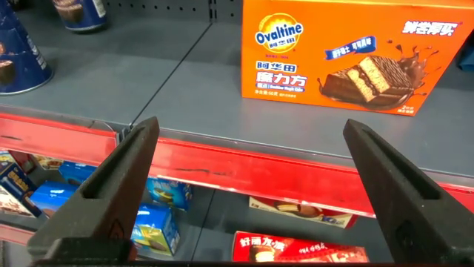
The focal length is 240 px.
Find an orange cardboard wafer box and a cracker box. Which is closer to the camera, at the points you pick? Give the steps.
Orange cardboard wafer box: at (346, 54), depth ≈ 22.0 cm
Cracker box: at (259, 248), depth ≈ 46.0 cm
Depths: 22.0 < 46.0
Closer to the camera: orange cardboard wafer box
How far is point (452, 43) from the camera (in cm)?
20.0
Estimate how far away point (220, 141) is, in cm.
22.5
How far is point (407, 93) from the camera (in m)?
0.238
